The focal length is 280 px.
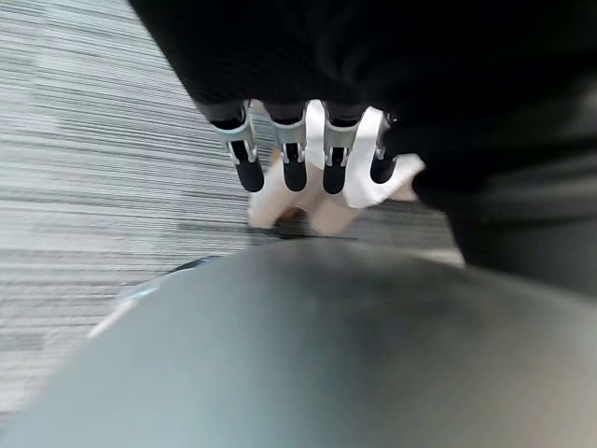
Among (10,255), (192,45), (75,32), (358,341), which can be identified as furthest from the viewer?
(75,32)

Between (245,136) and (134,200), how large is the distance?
22.22 inches

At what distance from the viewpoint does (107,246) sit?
55.6 centimetres

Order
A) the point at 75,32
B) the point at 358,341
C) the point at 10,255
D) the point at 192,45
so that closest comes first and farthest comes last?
1. the point at 192,45
2. the point at 358,341
3. the point at 10,255
4. the point at 75,32

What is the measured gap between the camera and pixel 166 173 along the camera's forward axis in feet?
1.98

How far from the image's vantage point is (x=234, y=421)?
0.250 feet

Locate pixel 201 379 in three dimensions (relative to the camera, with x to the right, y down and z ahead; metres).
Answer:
(-0.032, 0.045, 0.086)

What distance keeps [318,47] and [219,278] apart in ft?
0.30

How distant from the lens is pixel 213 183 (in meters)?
0.63

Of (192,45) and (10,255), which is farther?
(10,255)

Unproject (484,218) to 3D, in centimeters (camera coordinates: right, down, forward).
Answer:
(4.6, -0.4, 7.3)

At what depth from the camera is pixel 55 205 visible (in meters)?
0.54

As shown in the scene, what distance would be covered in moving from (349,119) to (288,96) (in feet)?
0.18

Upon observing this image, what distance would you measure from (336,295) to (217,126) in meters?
0.08

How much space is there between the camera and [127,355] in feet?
0.32

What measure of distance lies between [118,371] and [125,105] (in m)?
0.69

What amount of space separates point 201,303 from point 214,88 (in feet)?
0.25

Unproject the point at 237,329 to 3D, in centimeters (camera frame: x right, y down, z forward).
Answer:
(-2.4, 3.4, 9.8)

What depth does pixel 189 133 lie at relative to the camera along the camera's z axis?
2.059 feet

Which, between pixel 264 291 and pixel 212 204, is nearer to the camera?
pixel 264 291

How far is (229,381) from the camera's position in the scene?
0.09 meters

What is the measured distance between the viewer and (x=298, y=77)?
0.227ft

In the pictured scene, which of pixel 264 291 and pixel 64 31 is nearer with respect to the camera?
pixel 264 291
